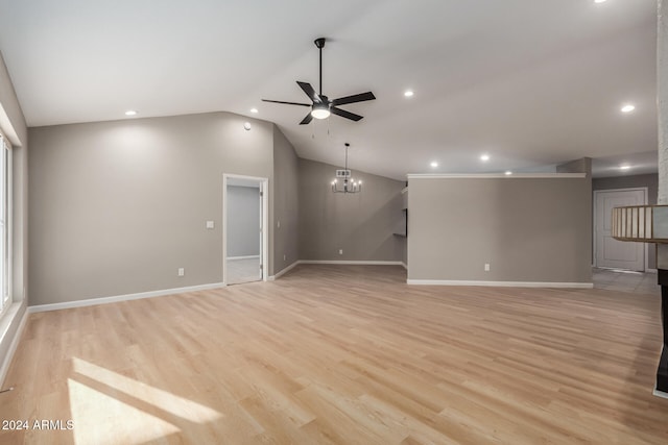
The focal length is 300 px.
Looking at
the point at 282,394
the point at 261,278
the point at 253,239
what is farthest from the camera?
the point at 253,239

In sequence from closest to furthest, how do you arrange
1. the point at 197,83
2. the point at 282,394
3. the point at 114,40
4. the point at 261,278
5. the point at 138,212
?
the point at 282,394, the point at 114,40, the point at 197,83, the point at 138,212, the point at 261,278

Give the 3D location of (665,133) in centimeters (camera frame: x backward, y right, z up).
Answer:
(-176, 191, 51)

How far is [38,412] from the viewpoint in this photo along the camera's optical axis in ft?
6.19

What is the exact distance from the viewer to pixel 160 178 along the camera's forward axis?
16.3 feet

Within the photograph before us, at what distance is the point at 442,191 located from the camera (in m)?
5.93

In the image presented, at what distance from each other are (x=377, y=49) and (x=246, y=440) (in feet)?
11.8

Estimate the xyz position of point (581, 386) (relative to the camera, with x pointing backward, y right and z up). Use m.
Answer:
(-2.18, 1.77, -1.17)

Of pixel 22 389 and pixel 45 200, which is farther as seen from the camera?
pixel 45 200

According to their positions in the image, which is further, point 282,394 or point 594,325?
point 594,325

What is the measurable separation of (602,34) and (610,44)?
210 mm

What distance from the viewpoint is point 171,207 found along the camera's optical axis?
508 centimetres

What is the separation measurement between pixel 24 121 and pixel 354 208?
7.10 metres

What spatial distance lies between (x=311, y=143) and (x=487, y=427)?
6.71 meters

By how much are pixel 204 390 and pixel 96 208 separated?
3749mm

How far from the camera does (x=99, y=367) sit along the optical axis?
2477mm

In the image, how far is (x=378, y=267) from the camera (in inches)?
337

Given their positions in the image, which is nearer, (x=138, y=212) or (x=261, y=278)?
(x=138, y=212)

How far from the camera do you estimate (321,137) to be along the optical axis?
686cm

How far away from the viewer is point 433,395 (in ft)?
6.72

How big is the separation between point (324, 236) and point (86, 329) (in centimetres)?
636

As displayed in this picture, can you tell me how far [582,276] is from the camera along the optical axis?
5.70 meters

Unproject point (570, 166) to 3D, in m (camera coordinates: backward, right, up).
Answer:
(-6.34, 4.92, 1.17)
